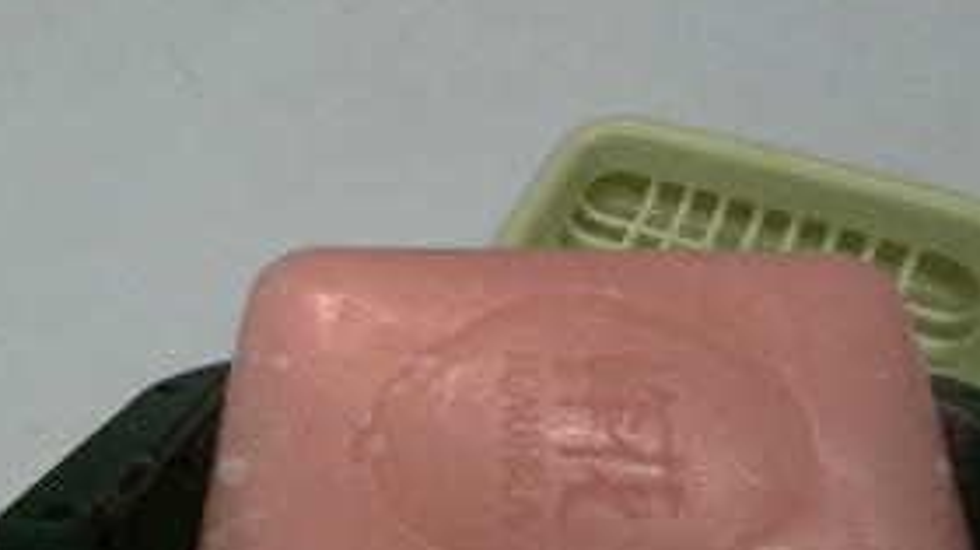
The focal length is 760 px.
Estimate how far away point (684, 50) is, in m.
0.273
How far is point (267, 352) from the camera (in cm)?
7.8
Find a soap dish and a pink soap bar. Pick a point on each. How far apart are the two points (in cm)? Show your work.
Soap dish: pixel (642, 183), depth ≈ 21.6 cm
Pink soap bar: pixel (586, 509), depth ≈ 6.9 cm
Gap in the image plane ≈ 7.5 cm
Depth gap = 21.6 - 6.9 = 14.7 cm
Distance = √(gap in the image plane² + depth gap²) = √(7.5² + 14.7²) = 16.5 cm
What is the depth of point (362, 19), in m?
0.306
